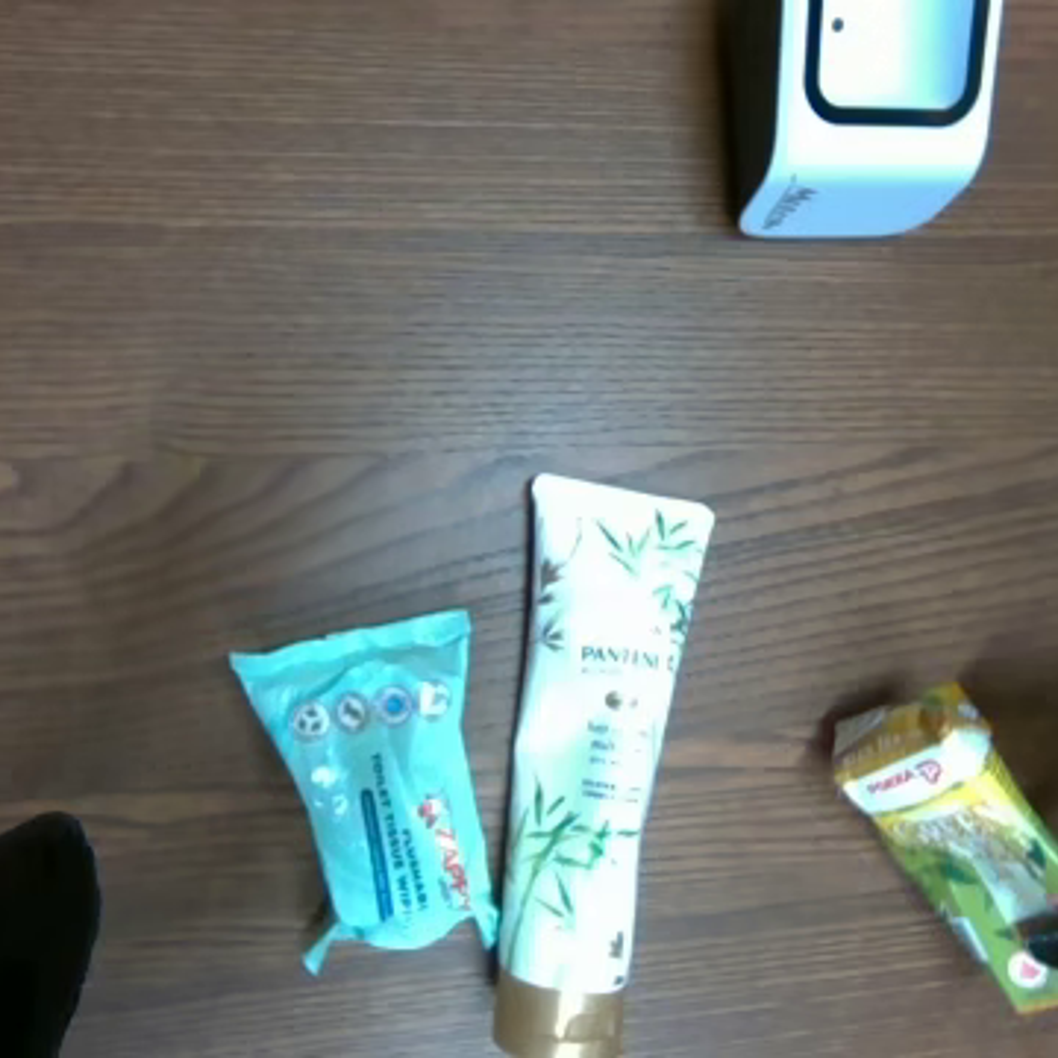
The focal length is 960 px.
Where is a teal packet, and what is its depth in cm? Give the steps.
Position in the image: (357, 692)
Endpoints: (349, 634), (410, 948)
Span in the image = √((410 - 349)² + (948 - 634)²) = 320 px
Real span ≈ 11.5 cm
Depth = focal length · real span / span in the image = 960 · 11.5 / 320 = 34.5 cm
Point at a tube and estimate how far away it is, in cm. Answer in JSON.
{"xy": [618, 539], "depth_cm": 37.4}
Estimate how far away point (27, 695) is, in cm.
34.6
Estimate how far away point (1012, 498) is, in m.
0.434
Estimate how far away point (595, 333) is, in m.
0.396
